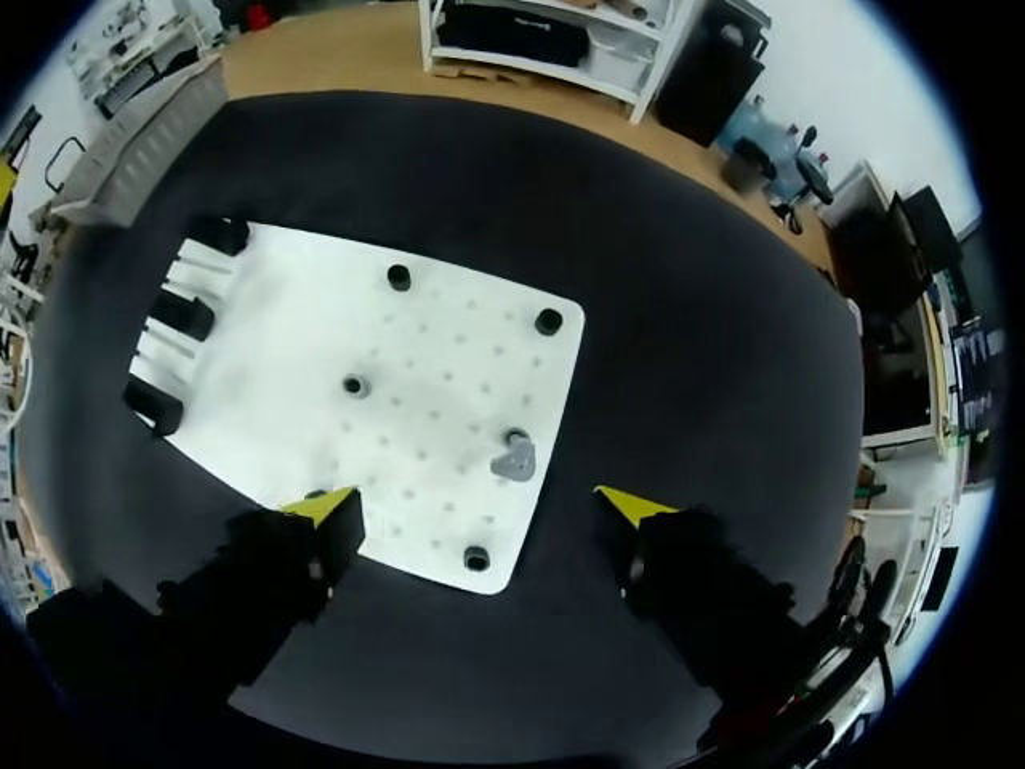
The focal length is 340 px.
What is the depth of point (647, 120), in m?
1.30
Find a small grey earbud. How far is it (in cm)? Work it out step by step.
Position in the image: (513, 462)
Edges: (506, 478), (529, 439)
Size in pixels = √((529 - 506)² + (478 - 439)²) = 45 px
True size ≈ 1.8 cm
Depth = focal length · true size / size in pixels = 340 · 1.8 / 45 = 13.6 cm
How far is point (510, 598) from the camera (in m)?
0.15
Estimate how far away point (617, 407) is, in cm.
17.6
